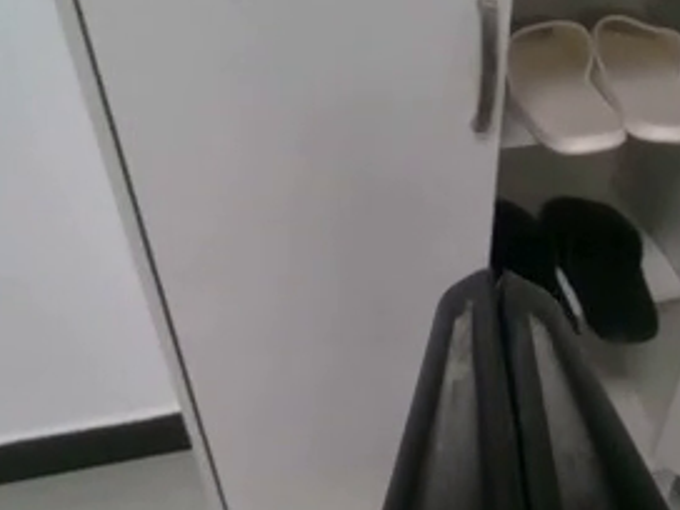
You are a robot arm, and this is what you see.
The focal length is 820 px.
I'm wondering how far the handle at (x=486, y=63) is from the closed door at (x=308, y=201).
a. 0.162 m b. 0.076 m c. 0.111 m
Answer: a. 0.162 m
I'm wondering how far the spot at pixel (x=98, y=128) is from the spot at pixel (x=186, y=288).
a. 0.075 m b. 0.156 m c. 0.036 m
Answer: b. 0.156 m
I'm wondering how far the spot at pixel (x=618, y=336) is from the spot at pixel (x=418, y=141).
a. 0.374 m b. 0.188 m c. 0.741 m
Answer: a. 0.374 m
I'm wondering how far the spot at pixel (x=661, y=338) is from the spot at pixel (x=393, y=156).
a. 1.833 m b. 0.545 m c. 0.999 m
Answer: b. 0.545 m
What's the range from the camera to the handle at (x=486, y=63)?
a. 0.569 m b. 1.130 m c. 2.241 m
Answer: a. 0.569 m
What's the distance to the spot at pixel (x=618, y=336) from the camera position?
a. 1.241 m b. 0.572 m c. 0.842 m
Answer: c. 0.842 m
